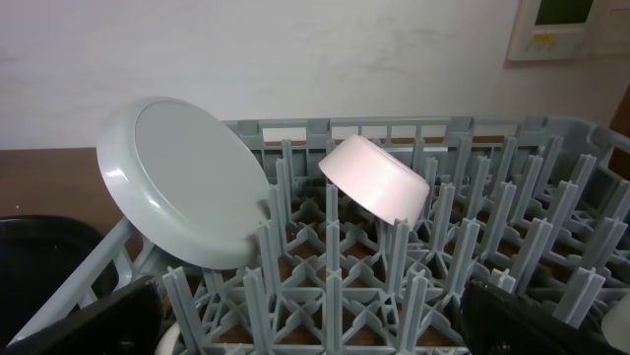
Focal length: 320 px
Question: does the gripper need to shift left to line up with the round white plate located at (187, 182)
Answer: yes

Question: Range to the round white plate located at (187, 182)?
Answer: Roughly 26.2 centimetres.

